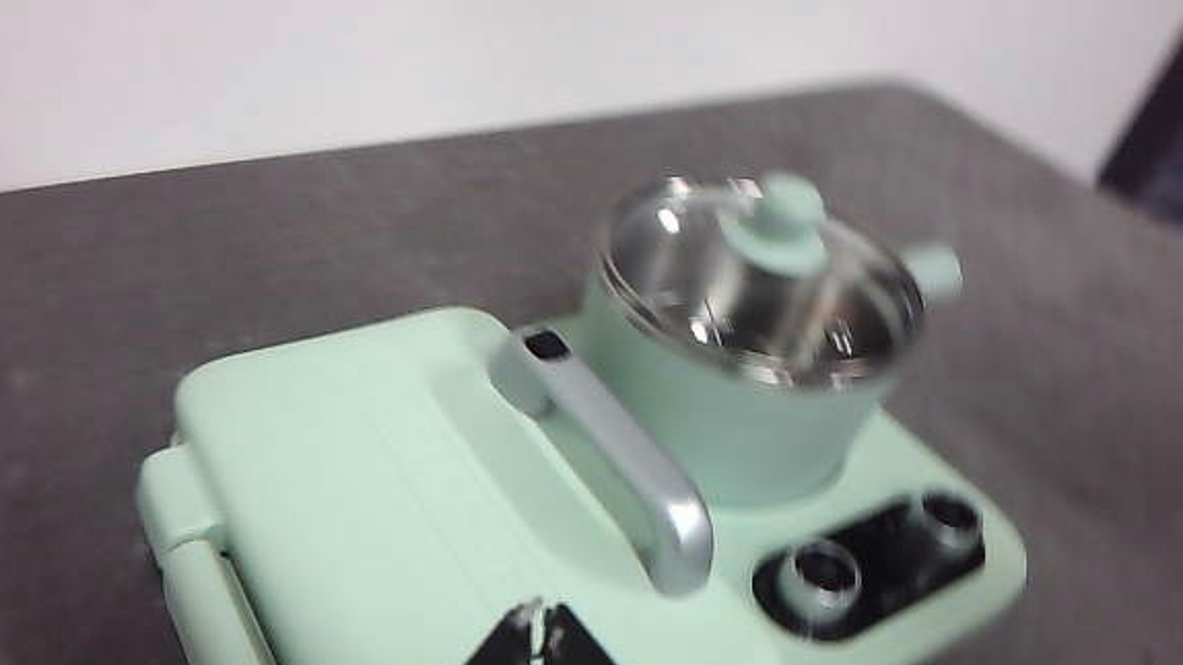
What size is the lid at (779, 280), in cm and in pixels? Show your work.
Actual span ~ 15.0 cm
Edge pixels: (614, 212), (911, 334)
Span in the image = sqrt((911 - 614)**2 + (334 - 212)**2) = 321 px
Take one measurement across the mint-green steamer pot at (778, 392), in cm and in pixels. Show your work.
Actual span ~ 14.8 cm
Edge pixels: (609, 229), (877, 407)
Span in the image = sqrt((877 - 609)**2 + (407 - 229)**2) = 322 px
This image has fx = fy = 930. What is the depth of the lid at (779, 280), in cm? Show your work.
Distance = focal length * actual span / span in the image = 930 * 15.0 / 321 = 43.5 cm
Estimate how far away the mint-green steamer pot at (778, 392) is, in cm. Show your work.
Distance = focal length * actual span / span in the image = 930 * 14.8 / 322 = 42.7 cm
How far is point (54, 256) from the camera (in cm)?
59.6
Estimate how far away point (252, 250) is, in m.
0.64
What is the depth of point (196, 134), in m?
0.69
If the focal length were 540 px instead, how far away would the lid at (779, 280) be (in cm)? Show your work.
Distance = focal length * actual span / span in the image = 540 * 15.0 / 321 = 25.2 cm
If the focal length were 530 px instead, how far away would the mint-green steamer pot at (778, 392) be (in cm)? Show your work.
Distance = focal length * actual span / span in the image = 530 * 14.8 / 322 = 24.4 cm
